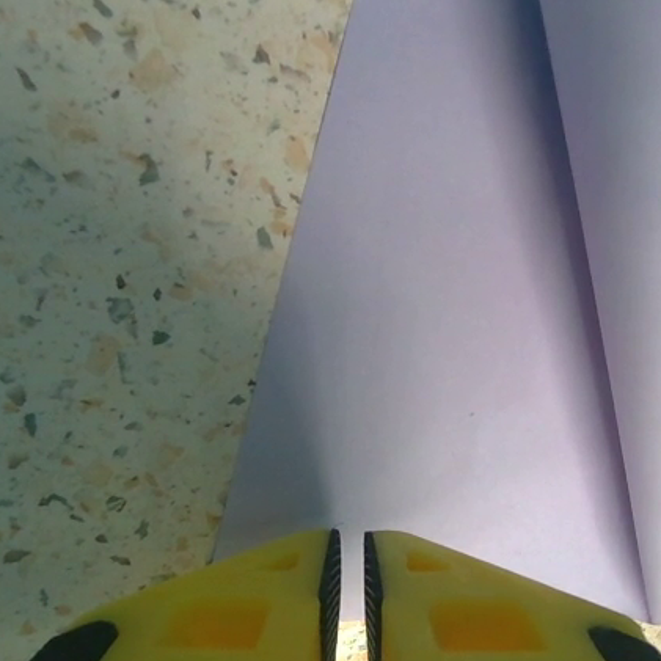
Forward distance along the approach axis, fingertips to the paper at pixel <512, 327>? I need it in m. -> 0.027 m
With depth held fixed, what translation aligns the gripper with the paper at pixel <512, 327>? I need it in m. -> Right by 0.027 m, up by 0.026 m
